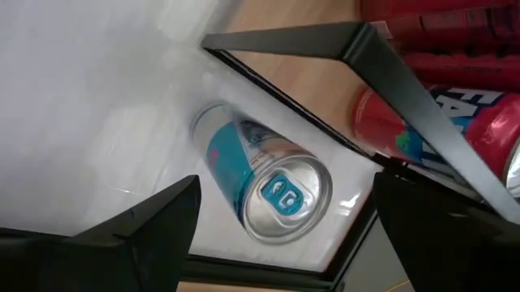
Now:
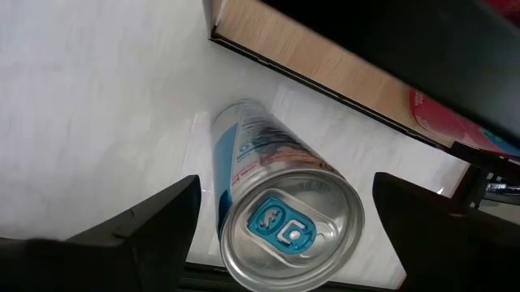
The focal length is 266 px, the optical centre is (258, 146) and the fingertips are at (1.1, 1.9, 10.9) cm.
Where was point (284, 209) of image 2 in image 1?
[286, 183]
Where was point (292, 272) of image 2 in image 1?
[283, 231]
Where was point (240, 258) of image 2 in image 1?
[252, 219]
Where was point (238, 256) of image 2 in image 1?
[251, 218]
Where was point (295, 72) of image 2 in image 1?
[273, 85]
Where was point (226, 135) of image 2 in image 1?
[221, 132]
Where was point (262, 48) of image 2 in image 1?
[253, 63]
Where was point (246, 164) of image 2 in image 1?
[258, 150]
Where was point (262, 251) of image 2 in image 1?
[267, 215]
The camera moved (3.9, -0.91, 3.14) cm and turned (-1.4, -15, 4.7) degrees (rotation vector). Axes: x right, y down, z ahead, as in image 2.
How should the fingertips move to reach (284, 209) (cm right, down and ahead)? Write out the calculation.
Match in image 1: (286, 183)
Lens distortion: small
With the camera's turn undone = (286, 183) rotated by (1.4, 15, -4.7) degrees = (363, 173)
Disparity in x = 363 − 284 = 79 px
Pixels from centre = 363 − 258 = 105 px
Depth = (focal length × move right − pixels from centre × move ahead) / disparity = (266 × 3.9 − 105 × 3.14) / 79 = (1037.4 − 329.7) / 79 = 707.7 / 79 = 9.0 cm
Right of the camera = (x − centre x) × depth / focal length = (284 − 258) × 9.0 / 266 = 0.9 cm
Down from the camera = (y − centre y) × depth / focal length = (209 − 146) × 9.0 / 266 = 2.1 cm
Offset = (right, down, depth) − fingertips = (0.9, 2.1, 9.0) − (1.1, 1.9, 10.9) = (-0.2, 0.2, -1.9) cm
Between the fingers? yes
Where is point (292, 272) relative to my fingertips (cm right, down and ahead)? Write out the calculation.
Match in image 1: (283, 231)
Lens distortion: small
With the camera's turn undone = (283, 231) rotated by (1.4, 15, -4.7) degrees = (363, 224)
Disparity in x = 363 − 292 = 71 px
Pixels from centre = 363 − 258 = 105 px
Depth = (focal length × move right − pixels from centre × move ahead) / disparity = (266 × 3.9 − 105 × 3.14) / 71 = (1037.4 − 329.7) / 71 = 707.7 / 71 = 10.0 cm
Right of the camera = (x − centre x) × depth / focal length = (292 − 258) × 10.0 / 266 = 1.3 cm
Down from the camera = (y − centre y) × depth / focal length = (272 − 146) × 10.0 / 266 = 4.7 cm
Offset = (right, down, depth) − fingertips = (1.3, 4.7, 10.0) − (1.1, 1.9, 10.9) = (0.2, 2.8, -0.9) cm
Between the fingers? no
